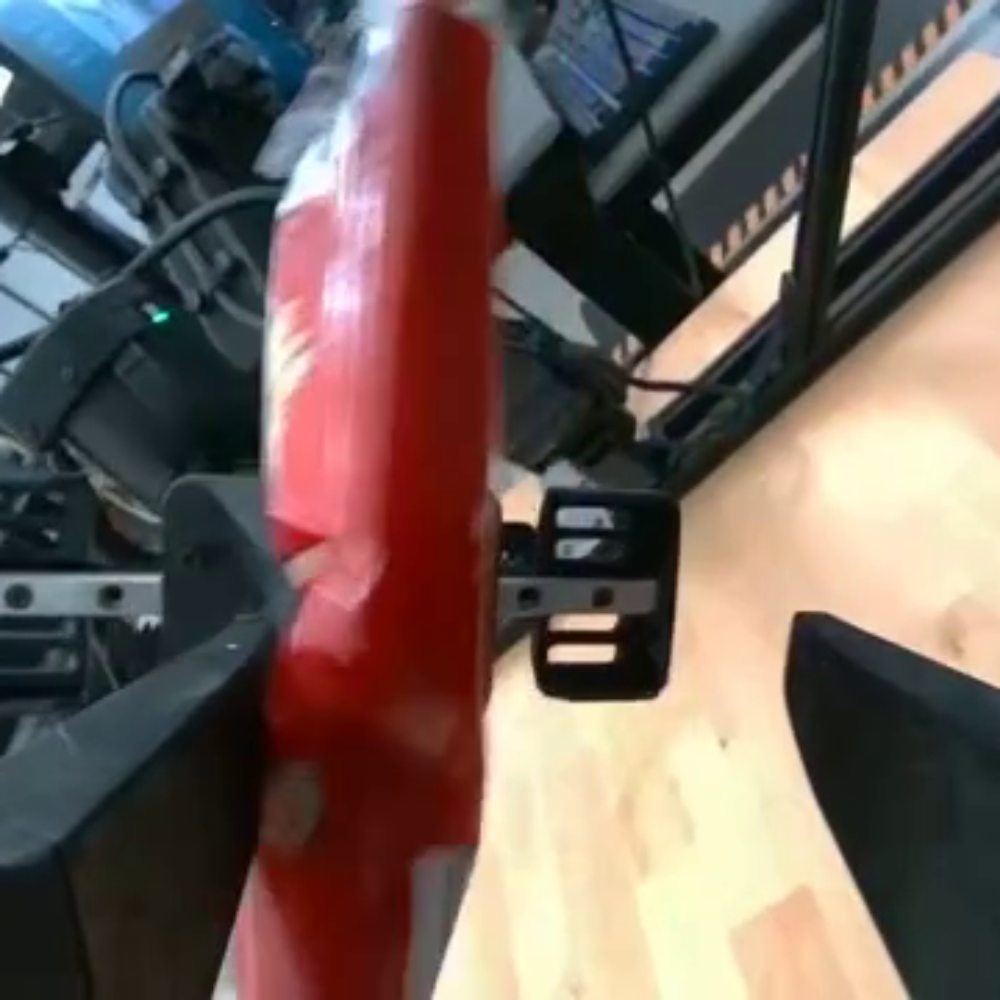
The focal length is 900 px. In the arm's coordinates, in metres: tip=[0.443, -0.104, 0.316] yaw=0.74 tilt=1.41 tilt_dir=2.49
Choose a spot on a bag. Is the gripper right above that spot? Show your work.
Bag: pixel (376, 529)
Spot straight below the gripper: (548, 665)
Offset right in the picture ≈ 0.004 m
Offset up in the picture ≈ -0.005 m (measured in the arm's xy plane; from this camera angle, the point appears above the landing spot)
Picture right, in the arm's axes = (cos(yaw), sin(yaw)) = (cos(0.74), sin(0.74)) = (0.738, 0.674)
Picture up, in the arm's axes = (-sin(yaw), cos(yaw)) = (-0.674, 0.738)
Move = offset right × picture right + offset up × picture up = 0.004 × (0.738, 0.674) + (-0.005) × (-0.674, 0.738) = (0.006, -0.001) m
Target = tip + move = (0.443, -0.104) + (0.006, -0.001) = (0.449, -0.105) m
Distance to move = √(0.006² + (-0.001)²) = 0.006 m
Lined up (within 0.02 m)? 0.006 < 0.02, so yes
